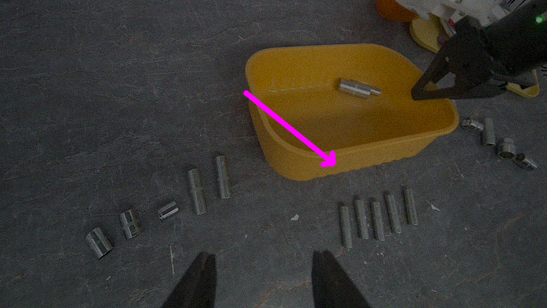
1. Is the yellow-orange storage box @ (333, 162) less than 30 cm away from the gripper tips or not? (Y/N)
Y
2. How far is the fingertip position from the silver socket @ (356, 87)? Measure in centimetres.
33.4 cm
